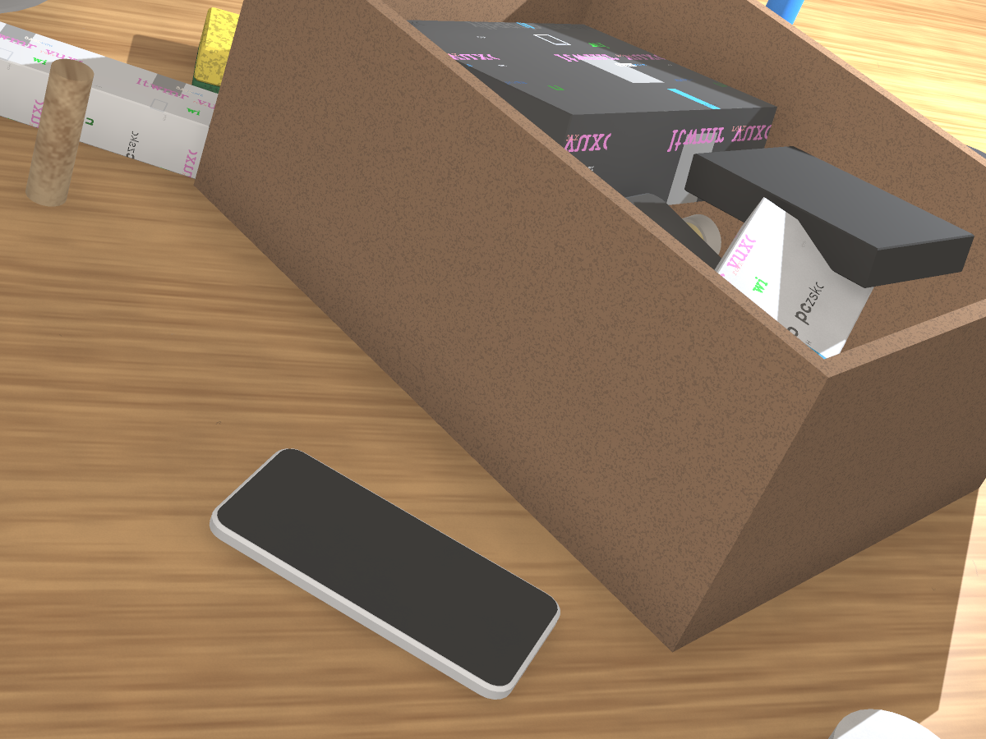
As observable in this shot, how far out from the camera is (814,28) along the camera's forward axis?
1.538 meters

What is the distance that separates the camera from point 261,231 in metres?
0.936

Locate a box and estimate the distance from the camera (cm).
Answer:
[834, 213], 87.5 cm

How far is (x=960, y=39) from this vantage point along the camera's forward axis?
165.5 centimetres

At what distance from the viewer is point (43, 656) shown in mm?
660

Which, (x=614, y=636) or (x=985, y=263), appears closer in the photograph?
(x=614, y=636)

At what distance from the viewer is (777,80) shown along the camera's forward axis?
102.2 cm

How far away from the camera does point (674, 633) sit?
0.783 metres

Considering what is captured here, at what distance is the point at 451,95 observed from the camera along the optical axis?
81.0cm

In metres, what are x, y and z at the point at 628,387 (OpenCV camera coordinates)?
(0.063, 0.008, 0.771)

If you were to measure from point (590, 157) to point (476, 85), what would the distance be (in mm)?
104

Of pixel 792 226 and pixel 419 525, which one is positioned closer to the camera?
pixel 419 525

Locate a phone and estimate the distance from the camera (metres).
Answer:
(388, 571), 0.753 metres

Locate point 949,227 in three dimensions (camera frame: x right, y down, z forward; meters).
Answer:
(0.246, -0.077, 0.895)

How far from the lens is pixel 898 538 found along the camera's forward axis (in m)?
0.925

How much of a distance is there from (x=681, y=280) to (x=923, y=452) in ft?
0.681

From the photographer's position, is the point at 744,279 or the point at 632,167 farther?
the point at 632,167

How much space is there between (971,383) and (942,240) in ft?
0.267

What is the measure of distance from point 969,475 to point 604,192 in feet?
1.095
